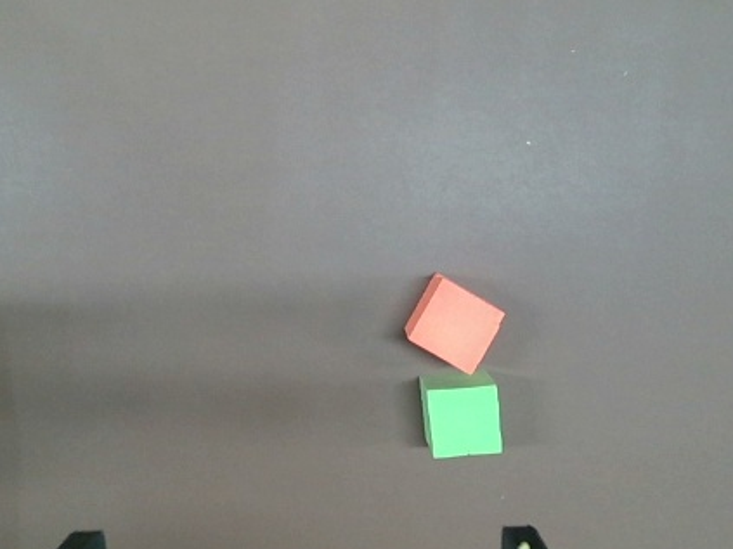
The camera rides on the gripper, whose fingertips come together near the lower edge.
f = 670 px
**Question:** How much lateral travel brings the tool tip in line with the orange block near 454,322 in centimetres? Digits only. Use signs: + is left.
**Answer:** -9.9

